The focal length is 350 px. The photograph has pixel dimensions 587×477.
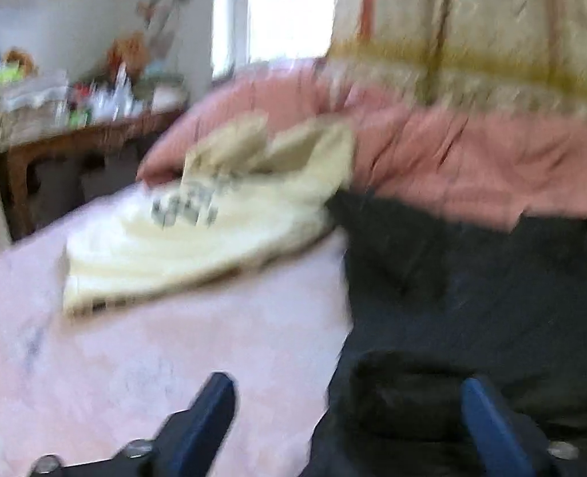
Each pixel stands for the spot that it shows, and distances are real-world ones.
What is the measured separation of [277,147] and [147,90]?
3.811 feet

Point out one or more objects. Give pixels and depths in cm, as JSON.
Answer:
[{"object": "curtain", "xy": [487, 4], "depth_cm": 87.4}, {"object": "black jacket", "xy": [549, 325], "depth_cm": 26.9}, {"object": "pink quilt", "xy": [464, 160], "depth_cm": 62.5}, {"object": "cream shirt", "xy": [189, 239], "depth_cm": 42.6}, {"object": "bed", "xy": [80, 387], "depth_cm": 24.2}]

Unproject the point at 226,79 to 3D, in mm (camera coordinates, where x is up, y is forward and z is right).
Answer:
(744, 1512, -329)

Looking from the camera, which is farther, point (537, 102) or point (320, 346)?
point (537, 102)

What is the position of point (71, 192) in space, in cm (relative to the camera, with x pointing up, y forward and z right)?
(24.7, 141.7, -105.5)

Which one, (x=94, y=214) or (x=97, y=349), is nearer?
(x=97, y=349)

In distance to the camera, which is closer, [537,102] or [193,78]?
[537,102]

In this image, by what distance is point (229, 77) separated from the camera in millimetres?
1511

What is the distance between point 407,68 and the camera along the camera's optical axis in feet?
3.456

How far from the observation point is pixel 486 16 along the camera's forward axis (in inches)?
35.23

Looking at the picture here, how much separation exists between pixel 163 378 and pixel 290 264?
0.226 meters

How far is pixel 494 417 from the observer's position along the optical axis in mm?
74

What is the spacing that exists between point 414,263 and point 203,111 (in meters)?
0.562

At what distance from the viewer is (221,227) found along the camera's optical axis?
44.2 cm

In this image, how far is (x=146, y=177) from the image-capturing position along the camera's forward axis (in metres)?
0.673

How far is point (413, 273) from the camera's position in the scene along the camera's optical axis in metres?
0.342

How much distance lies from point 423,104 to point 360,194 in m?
0.917

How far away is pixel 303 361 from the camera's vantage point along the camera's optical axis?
27.7 cm
